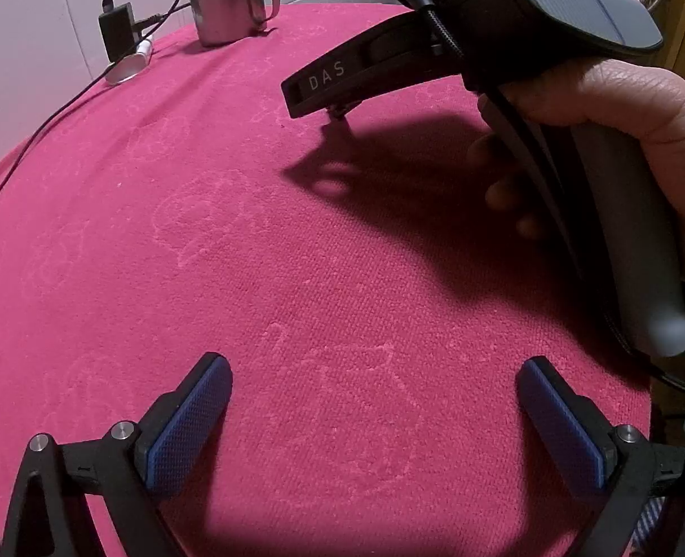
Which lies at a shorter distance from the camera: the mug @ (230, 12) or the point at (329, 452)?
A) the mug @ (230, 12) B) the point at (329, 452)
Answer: B)
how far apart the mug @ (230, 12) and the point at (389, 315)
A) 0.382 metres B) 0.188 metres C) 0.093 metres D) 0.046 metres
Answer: A)
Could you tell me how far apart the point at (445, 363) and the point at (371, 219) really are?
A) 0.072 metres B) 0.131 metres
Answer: A)
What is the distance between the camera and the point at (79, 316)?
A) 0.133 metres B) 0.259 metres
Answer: A)
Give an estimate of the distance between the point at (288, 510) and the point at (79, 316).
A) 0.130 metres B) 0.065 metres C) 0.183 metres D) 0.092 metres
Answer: A)
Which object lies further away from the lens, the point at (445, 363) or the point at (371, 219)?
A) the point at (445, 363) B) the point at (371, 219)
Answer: B)
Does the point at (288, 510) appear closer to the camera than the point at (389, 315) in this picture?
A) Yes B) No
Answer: A)
